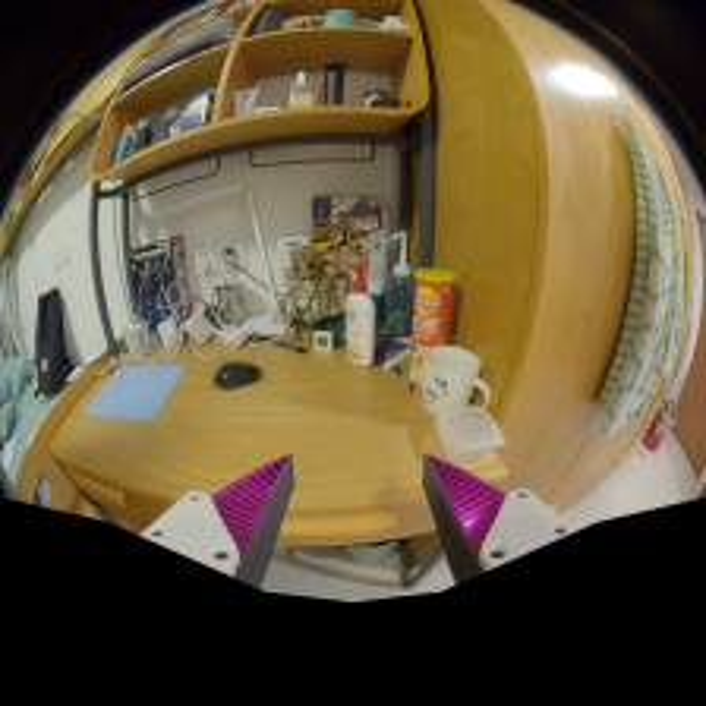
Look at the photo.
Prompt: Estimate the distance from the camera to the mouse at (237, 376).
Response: 504 millimeters

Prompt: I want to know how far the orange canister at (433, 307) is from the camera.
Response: 436 millimeters

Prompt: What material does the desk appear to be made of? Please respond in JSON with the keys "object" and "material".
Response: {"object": "desk", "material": "wood"}

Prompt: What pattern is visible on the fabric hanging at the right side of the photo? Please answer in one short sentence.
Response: The hanging fabric has a green and white checked pattern along one side.

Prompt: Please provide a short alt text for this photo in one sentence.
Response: A wide-angle view of a cluttered desk with shelves above it and two gripper jaws in the foreground.

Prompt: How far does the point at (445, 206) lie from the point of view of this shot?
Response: 474 millimeters

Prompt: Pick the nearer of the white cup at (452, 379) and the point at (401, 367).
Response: the white cup at (452, 379)

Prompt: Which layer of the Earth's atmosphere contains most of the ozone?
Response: The stratosphere

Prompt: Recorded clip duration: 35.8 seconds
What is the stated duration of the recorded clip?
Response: 35.8 seconds

